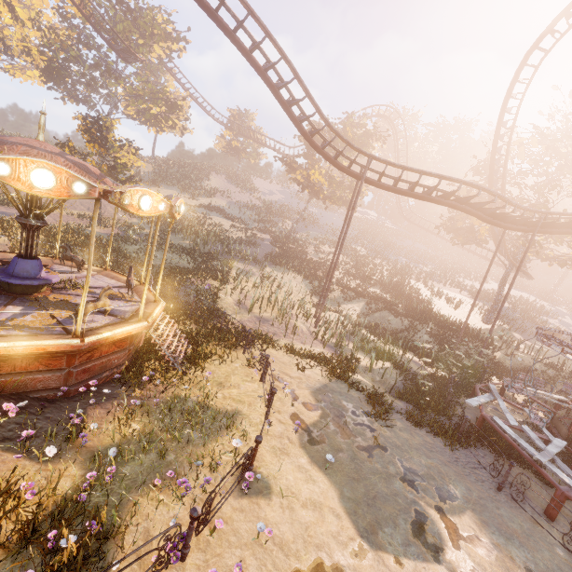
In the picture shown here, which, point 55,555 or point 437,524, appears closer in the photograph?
point 55,555

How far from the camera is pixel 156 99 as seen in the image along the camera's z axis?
33.9 metres

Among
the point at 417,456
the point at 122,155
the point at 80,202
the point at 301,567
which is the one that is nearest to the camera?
the point at 301,567

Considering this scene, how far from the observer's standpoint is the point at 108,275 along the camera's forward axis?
1235cm

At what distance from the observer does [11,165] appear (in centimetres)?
529

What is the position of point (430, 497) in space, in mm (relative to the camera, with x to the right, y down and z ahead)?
(3556, 5203, 7310)

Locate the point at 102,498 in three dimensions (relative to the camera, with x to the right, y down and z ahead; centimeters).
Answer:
(-317, 369, 515)

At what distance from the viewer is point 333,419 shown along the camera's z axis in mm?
9342

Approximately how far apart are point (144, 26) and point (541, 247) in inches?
1731

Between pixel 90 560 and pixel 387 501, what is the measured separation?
582 cm

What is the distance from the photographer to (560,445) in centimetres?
969

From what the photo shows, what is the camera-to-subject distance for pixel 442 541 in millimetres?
6219

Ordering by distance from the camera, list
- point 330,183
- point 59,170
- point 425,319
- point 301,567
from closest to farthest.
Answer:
point 301,567
point 59,170
point 425,319
point 330,183

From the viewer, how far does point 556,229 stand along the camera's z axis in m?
17.7

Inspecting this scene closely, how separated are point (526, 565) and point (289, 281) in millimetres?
21020

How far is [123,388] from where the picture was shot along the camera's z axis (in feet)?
27.9

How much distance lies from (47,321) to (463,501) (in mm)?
11529

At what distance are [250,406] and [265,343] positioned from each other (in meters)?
4.62

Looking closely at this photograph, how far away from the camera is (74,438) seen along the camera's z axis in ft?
20.8

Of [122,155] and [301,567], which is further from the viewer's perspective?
[122,155]

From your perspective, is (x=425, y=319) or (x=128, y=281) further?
(x=425, y=319)

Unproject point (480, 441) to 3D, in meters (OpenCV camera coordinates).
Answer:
(6.86, 5.48, 10.53)

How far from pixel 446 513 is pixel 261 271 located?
20.2 m
